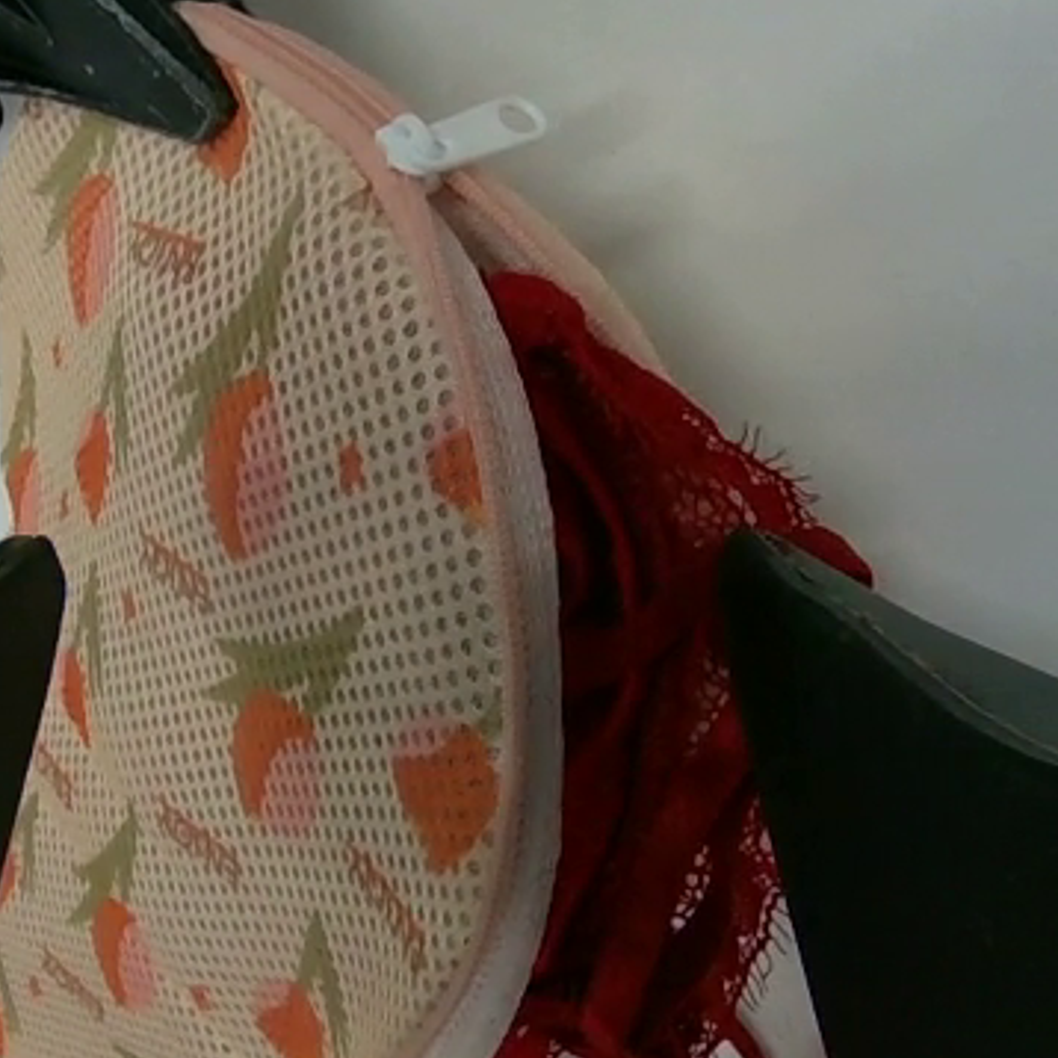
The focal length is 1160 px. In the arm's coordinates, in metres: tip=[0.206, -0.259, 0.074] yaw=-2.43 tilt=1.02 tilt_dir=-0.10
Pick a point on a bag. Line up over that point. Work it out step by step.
Bag: pixel (279, 598)
Going straight down, the gripper lands at: (386, 567)
Offset right in the picture ≈ -0.023 m
Offset up in the picture ≈ -0.010 m
Picture right, in the arm's axes = (cos(yaw), sin(yaw)) = (cos(-2.43), sin(-2.43)) = (-0.757, -0.653)
Picture up, in the arm's axes = (-sin(yaw), cos(yaw)) = (0.653, -0.757)
Move = offset right * picture right + offset up * picture up = -0.023 * (-0.757, -0.653) + (-0.010) * (0.653, -0.757) = (0.011, 0.023) m
Goal = tip + move = (0.206, -0.259) + (0.011, 0.023) = (0.217, -0.236) m
Distance to move = sqrt(0.011^2 + 0.023^2) = 0.025 m
Already lined up (within 0.02 m)? 0.025 >= 0.02, so no
